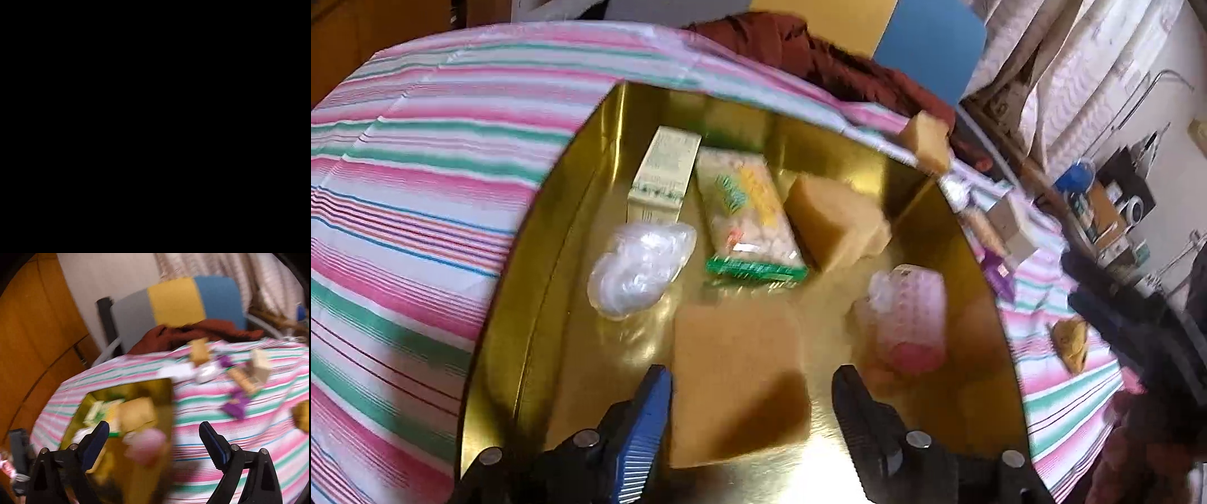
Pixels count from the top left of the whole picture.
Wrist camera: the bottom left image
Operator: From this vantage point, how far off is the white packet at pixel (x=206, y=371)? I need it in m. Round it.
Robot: ~0.24 m
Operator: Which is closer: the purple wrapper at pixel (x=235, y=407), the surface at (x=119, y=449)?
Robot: The purple wrapper at pixel (x=235, y=407)
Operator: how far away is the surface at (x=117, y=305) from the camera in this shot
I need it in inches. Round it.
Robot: ~32 in
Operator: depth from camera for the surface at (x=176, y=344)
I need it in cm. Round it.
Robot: ~50 cm
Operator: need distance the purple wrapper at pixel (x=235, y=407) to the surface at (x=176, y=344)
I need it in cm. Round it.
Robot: ~40 cm
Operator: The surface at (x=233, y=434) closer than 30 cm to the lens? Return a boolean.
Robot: True
